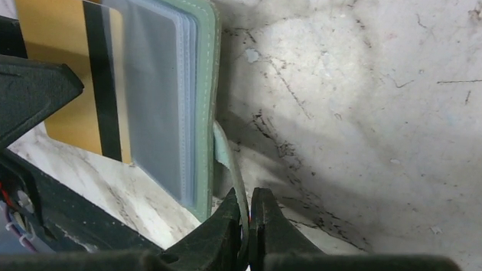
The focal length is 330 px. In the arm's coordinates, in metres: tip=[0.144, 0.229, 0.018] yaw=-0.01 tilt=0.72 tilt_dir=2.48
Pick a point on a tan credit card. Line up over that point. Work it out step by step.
Tan credit card: at (71, 27)
Spot straight below the gripper: (262, 185)
Gap right in the image ~ -0.084 m
Gap up in the image ~ 0.067 m
Image right, in the arm's axes = (cos(yaw), sin(yaw)) = (cos(-0.01), sin(-0.01)) = (1.000, -0.010)
Image up, in the arm's axes = (-sin(yaw), cos(yaw)) = (0.010, 1.000)
Move = gap right * image right + gap up * image up = -0.084 * (1.000, -0.010) + 0.067 * (0.010, 1.000) = (-0.083, 0.068) m
Goal = tip + move = (0.144, 0.229) + (-0.083, 0.068) = (0.061, 0.297) m
Distance to move = sqrt((-0.083)**2 + 0.068**2) = 0.107 m
Lined up already (within 0.02 m)? 0.107 >= 0.02, so no
